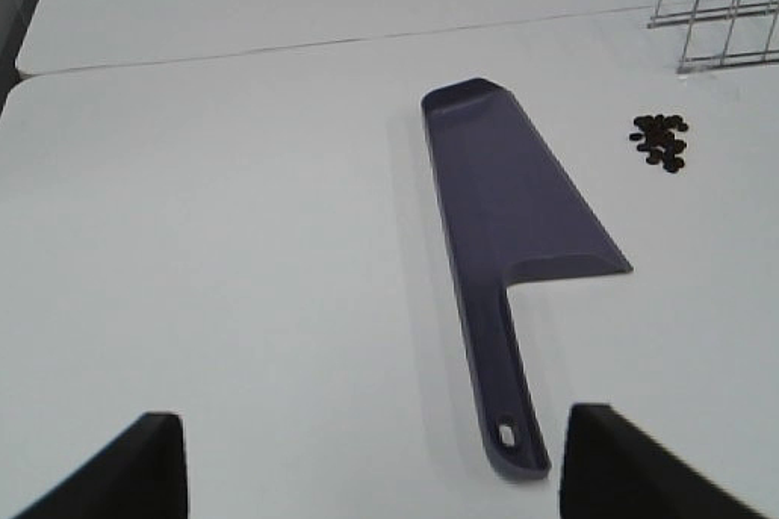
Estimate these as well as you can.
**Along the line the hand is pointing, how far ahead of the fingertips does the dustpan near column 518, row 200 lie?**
400 millimeters

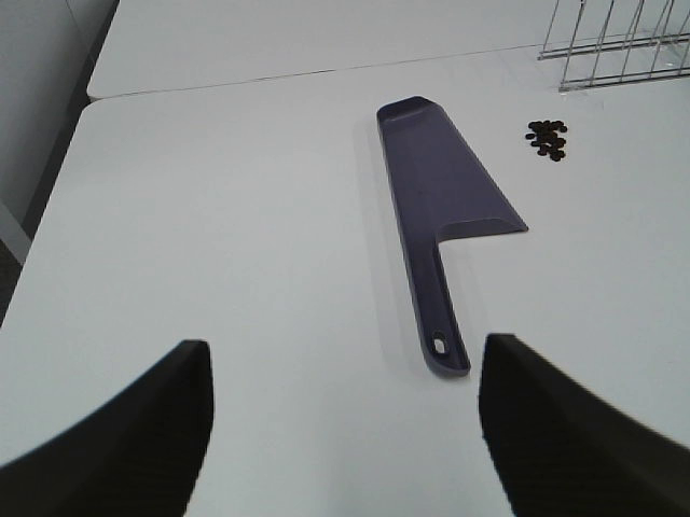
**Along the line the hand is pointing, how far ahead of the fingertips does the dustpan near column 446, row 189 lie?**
393 millimeters

